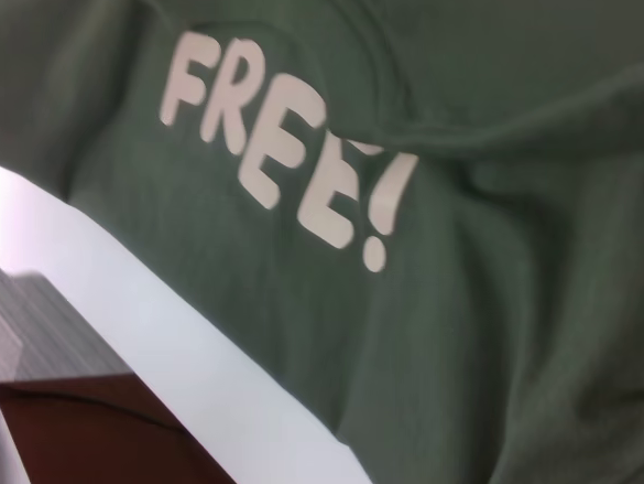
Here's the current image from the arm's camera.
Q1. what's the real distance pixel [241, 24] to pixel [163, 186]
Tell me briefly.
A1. Roughly 0.096 meters.

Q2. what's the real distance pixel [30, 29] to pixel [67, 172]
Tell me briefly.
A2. Roughly 0.113 meters.

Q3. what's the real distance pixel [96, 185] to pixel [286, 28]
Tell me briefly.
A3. Roughly 0.171 meters.

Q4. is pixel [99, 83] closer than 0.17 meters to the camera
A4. no

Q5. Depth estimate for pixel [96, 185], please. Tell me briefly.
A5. Its depth is about 0.411 meters.

